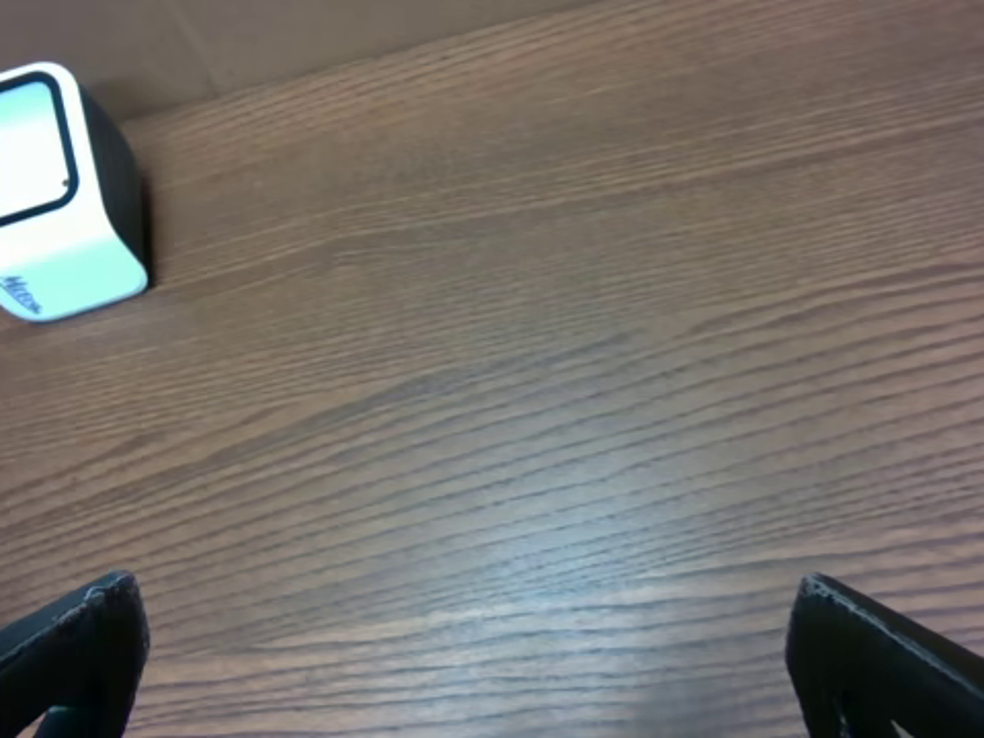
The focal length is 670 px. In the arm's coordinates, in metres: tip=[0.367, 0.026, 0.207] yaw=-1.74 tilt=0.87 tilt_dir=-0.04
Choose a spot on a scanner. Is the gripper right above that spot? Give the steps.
Scanner: at (29, 195)
Where the gripper would land: (538, 652)
Offset right in the image ≈ -0.272 m
Offset up in the image ≈ 0.232 m
Image right, in the arm's axes = (cos(yaw), sin(yaw)) = (cos(-1.74), sin(-1.74)) = (-0.168, -0.986)
Image up, in the arm's axes = (-sin(yaw), cos(yaw)) = (0.986, -0.168)
Move = offset right × image right + offset up × image up = -0.272 × (-0.168, -0.986) + 0.232 × (0.986, -0.168) = (0.274, 0.229) m
New position = tip + move = (0.367, 0.026) + (0.274, 0.229) = (0.641, 0.255) m
Distance to move = √(0.274² + 0.229²) = 0.357 m
Lined up (within 0.02 m)? 0.357 ≥ 0.02, so no
